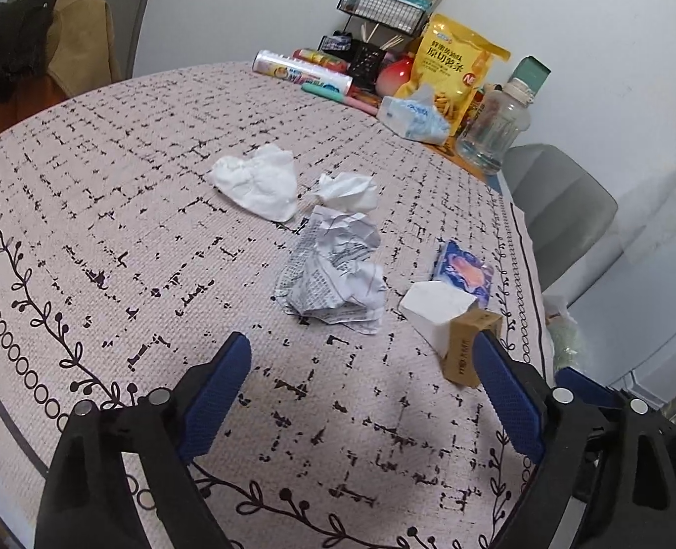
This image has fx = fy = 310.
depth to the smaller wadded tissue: 23.8 cm
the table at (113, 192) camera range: 18.7 cm
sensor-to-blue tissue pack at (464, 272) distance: 25.7 cm
